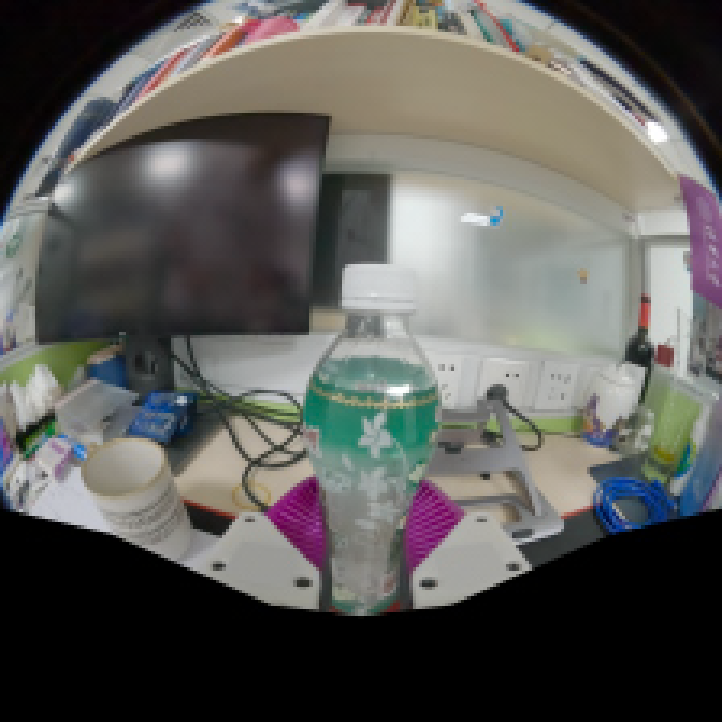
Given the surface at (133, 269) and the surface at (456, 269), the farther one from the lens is the surface at (456, 269).
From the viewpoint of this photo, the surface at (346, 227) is 0.40 m away.
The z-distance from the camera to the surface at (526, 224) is 0.36 m.
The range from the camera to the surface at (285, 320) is 0.35 m.
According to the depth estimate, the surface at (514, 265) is 0.39 m from the camera.
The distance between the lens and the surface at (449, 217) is 0.38 m.
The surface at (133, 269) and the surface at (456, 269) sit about 0.47 m from each other.
